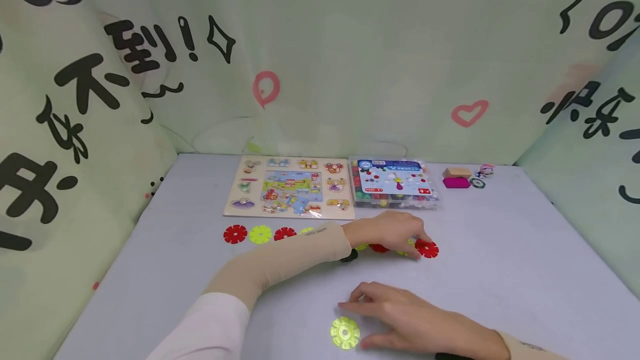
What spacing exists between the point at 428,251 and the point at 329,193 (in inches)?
10.07

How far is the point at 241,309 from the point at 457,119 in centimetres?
64.9

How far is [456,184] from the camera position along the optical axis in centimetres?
65.0

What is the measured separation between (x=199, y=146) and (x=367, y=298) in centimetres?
58.8

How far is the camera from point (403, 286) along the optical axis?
460 mm

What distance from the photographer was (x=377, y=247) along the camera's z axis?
508 mm

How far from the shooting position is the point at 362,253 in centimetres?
49.7

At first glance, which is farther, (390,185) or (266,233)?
(390,185)

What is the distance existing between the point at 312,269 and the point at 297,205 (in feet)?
0.555

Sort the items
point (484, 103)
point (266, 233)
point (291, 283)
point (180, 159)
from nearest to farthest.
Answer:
point (291, 283)
point (266, 233)
point (484, 103)
point (180, 159)

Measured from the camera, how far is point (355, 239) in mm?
405

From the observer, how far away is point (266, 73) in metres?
0.542

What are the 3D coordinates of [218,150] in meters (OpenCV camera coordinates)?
(-0.262, -0.092, 0.688)

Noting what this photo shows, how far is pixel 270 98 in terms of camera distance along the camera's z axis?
587 mm

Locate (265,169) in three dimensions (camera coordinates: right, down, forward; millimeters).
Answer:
(-124, -30, 653)

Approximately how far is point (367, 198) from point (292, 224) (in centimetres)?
18.6

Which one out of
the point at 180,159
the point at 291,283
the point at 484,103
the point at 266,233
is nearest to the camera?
the point at 291,283

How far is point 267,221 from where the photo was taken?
541 mm

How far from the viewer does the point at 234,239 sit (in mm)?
512

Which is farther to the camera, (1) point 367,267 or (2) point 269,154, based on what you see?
(2) point 269,154

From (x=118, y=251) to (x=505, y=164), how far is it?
39.41 inches

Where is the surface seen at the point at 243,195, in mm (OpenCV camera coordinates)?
(-164, 43, 586)

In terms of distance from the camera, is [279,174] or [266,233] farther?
[279,174]
